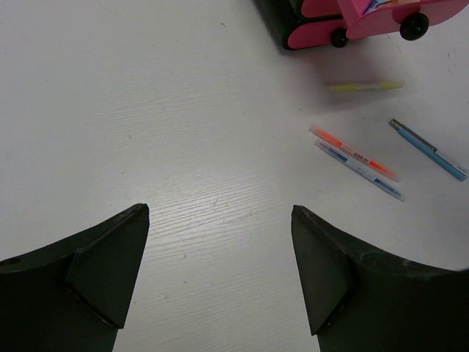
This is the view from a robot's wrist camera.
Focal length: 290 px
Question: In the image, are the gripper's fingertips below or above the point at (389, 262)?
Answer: The gripper's fingertips appear above the point at (389, 262) in the image.

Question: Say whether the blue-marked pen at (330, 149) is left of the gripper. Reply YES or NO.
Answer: NO

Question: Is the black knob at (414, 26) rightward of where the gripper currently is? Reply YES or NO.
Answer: YES

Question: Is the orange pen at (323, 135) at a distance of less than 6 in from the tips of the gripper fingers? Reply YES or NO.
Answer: NO

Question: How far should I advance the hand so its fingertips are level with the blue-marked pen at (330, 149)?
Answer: Around 8.8 in to go.

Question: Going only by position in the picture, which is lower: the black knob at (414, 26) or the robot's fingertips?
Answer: In the picture, the robot's fingertips appear lower than the black knob at (414, 26).

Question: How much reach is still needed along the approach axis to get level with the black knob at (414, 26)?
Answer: 11.2 in more.

